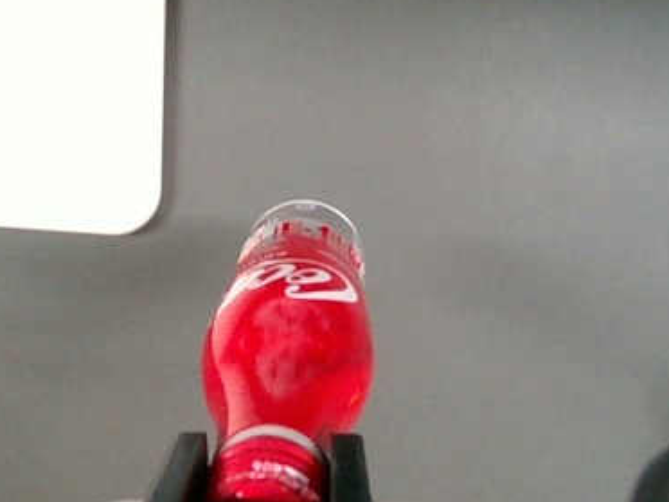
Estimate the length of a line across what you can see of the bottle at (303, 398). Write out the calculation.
True size ~ 4.4 cm
Edges: (205, 397), (365, 399)
Apparent size = sqrt((365 - 205)**2 + (399 - 397)**2) = 160 px
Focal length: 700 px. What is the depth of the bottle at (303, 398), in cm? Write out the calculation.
Depth = focal length * true size / apparent size = 700 * 4.4 / 160 = 19.3 cm
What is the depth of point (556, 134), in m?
0.481
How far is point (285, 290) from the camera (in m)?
0.197
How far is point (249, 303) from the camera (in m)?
0.196
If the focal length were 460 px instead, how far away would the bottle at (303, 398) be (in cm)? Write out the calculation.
Depth = focal length * true size / apparent size = 460 * 4.4 / 160 = 12.7 cm
